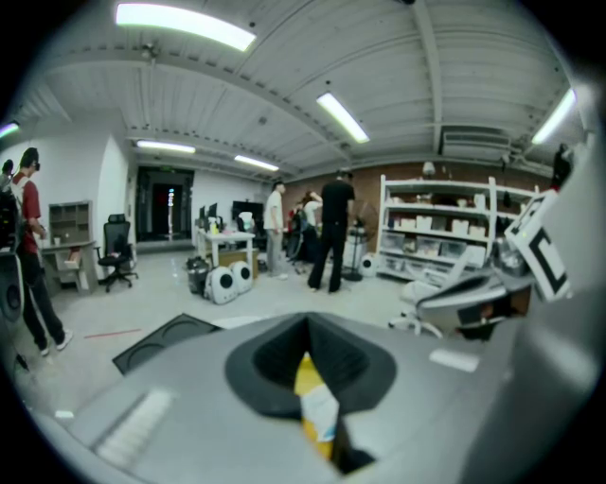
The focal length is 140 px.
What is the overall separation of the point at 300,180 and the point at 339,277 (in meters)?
3.911

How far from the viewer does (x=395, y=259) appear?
7.684 feet

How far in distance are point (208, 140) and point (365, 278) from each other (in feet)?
14.811

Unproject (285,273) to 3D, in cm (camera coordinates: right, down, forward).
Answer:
(-33.9, 60.1, 257.9)

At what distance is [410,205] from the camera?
7.044ft

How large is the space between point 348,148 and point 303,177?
182.0 cm

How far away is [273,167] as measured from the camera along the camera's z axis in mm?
3572

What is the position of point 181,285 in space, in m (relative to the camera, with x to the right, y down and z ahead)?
(-1.784, 0.653, 1.648)

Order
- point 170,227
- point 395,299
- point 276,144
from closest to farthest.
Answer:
point 395,299
point 276,144
point 170,227

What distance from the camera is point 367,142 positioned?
2.590 meters

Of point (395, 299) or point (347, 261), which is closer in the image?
point (395, 299)

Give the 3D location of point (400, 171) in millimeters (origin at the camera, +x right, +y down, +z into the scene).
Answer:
(2207, -1608, 2716)

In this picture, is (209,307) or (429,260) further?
(429,260)

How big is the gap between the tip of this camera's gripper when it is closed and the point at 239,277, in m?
1.796

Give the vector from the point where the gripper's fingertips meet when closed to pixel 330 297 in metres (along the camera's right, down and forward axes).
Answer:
(0.359, 0.709, 1.729)

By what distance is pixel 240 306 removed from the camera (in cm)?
145.9

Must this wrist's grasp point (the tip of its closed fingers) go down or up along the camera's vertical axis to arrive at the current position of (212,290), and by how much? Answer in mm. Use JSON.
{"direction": "down", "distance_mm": 497}

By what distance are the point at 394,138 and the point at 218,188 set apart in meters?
5.071

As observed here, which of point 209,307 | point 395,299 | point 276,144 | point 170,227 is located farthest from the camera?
point 170,227

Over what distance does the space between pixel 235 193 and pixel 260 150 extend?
189.1 centimetres

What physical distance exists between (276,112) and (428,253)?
356.2 centimetres

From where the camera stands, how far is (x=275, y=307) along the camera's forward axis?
1528 millimetres

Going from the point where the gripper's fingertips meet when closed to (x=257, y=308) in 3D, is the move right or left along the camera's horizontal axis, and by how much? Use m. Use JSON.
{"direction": "left", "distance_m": 0.532}

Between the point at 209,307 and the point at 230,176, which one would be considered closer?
the point at 209,307

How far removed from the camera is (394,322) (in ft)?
3.807

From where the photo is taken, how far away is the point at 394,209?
2.675 meters

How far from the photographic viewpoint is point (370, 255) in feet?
8.750
